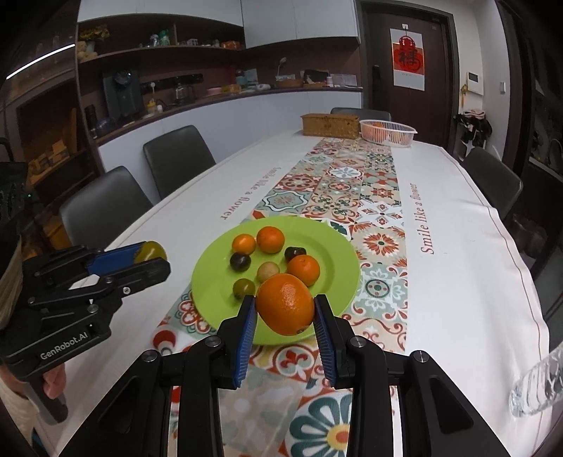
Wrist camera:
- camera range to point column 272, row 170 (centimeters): 58.9
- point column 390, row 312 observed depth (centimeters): 22.4
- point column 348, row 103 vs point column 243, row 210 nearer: point column 243, row 210
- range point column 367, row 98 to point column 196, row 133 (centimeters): 151.2
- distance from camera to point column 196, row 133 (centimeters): 102.7
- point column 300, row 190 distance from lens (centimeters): 47.6
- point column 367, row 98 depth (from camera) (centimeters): 155.1
